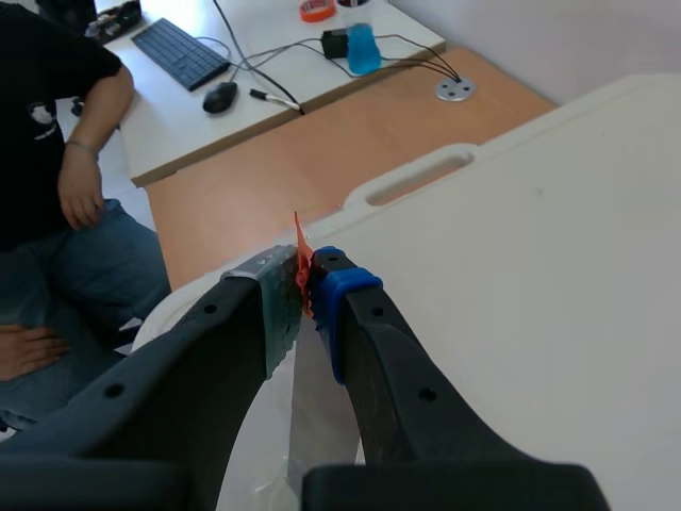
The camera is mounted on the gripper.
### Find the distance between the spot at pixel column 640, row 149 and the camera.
Approximately 33.1 centimetres.

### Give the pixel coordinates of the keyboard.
column 190, row 53

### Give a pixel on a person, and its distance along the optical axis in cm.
column 43, row 161, 81.4 centimetres

